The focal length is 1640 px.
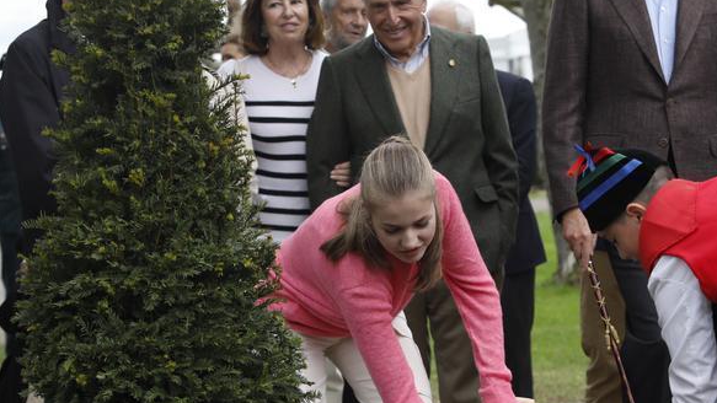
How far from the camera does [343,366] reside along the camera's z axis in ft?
17.8

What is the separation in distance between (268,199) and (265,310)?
8.73ft

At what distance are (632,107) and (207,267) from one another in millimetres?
2692

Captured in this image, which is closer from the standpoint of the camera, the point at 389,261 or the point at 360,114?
the point at 389,261

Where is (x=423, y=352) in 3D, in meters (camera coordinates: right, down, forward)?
(0.27, 0.62, 6.70)

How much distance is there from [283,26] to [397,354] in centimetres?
228

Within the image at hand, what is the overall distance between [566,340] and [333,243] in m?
8.43

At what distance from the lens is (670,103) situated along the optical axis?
613 centimetres

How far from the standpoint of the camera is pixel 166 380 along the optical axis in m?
3.92

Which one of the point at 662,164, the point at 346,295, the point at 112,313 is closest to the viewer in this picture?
the point at 112,313

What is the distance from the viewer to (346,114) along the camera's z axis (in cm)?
656

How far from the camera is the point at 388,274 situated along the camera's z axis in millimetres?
4889

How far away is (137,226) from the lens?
3922 mm

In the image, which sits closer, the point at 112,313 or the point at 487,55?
the point at 112,313

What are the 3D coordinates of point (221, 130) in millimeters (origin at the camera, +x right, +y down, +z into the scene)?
(-339, -176, 4073)

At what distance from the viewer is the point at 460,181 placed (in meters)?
6.61

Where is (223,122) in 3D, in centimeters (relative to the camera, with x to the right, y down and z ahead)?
(-34, -20, 409)

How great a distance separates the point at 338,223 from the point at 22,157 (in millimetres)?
1548

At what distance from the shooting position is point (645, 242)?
4335 millimetres

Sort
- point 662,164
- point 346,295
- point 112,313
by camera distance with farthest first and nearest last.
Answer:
point 662,164 > point 346,295 > point 112,313

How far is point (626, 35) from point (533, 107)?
85.0 inches

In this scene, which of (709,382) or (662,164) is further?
(662,164)

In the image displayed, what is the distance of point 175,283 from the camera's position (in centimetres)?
391
